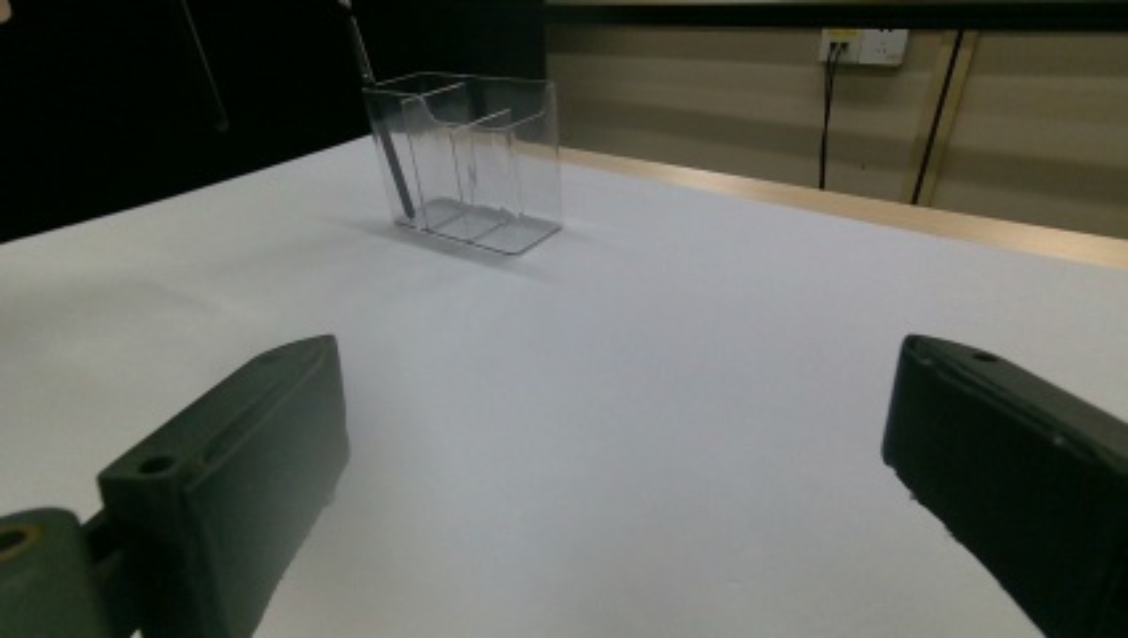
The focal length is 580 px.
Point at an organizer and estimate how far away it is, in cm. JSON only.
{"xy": [464, 126], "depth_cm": 35.2}
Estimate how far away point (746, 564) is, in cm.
18.6
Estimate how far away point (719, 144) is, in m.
1.544
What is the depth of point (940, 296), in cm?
31.2
